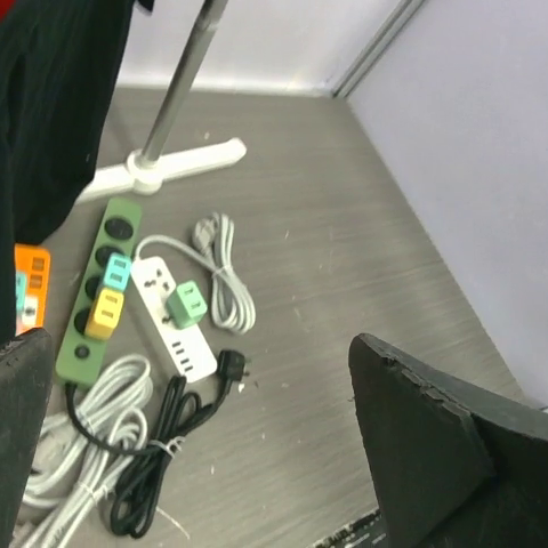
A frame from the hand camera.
Carrying the teal plug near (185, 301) to the green power strip near (81, 348) means a horizontal move to the left in the frame.
The gripper backs away from the white socket strip near (185, 345) by moving to the right.
